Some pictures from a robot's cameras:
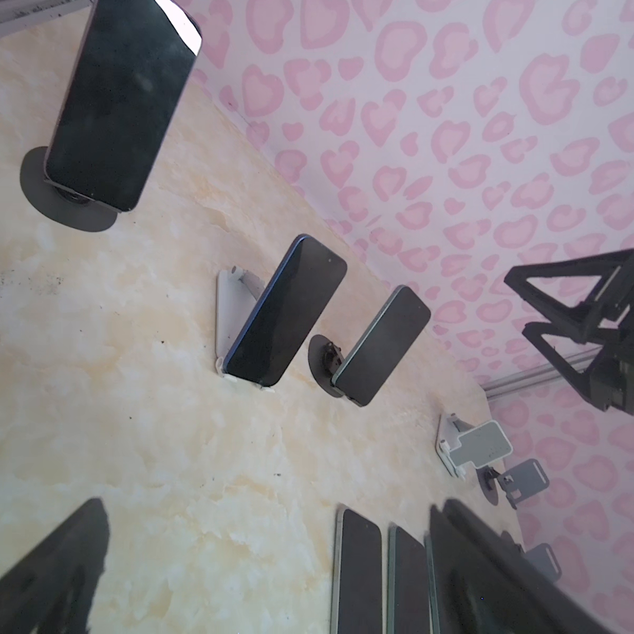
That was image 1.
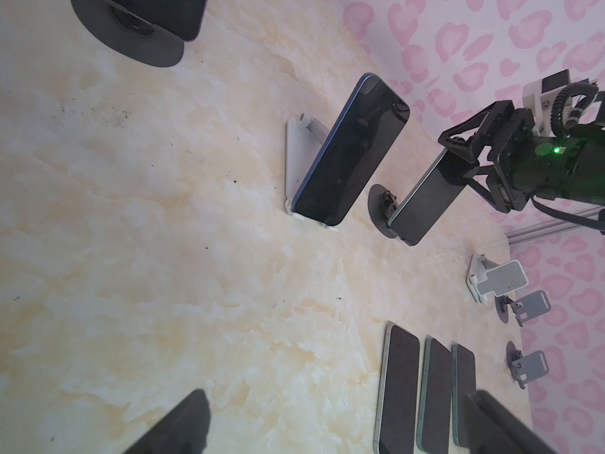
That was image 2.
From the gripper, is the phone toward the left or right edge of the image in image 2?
right
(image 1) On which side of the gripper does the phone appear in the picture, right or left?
left
